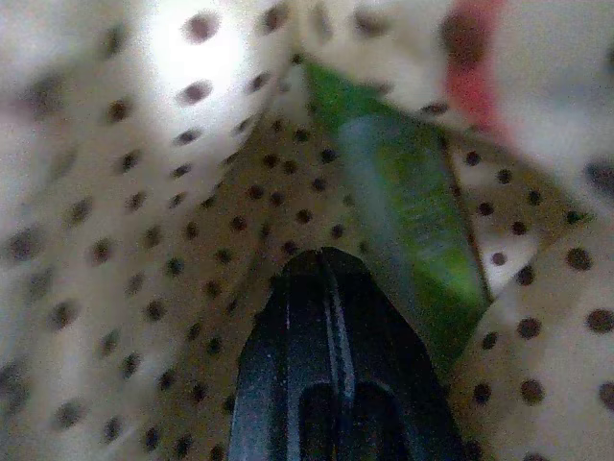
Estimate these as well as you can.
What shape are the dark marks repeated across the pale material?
Round dots
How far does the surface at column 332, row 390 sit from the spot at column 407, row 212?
50 millimetres
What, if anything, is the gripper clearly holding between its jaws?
The gripper doesn't appear to be holding anything.
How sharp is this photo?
The photo is grainy and blurry in places, especially toward the edges.
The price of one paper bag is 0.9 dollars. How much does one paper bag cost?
One paper bag costs 0.9 dollars.
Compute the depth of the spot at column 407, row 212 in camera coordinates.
95 millimetres
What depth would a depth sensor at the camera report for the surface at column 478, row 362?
84 millimetres
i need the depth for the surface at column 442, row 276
93 millimetres
